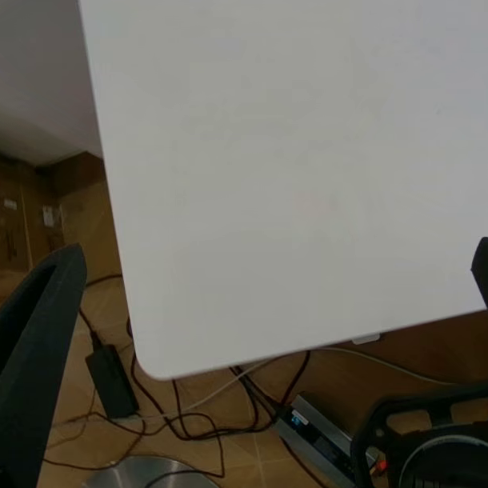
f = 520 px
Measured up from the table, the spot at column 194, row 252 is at 0mm.
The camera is 440mm above the table.
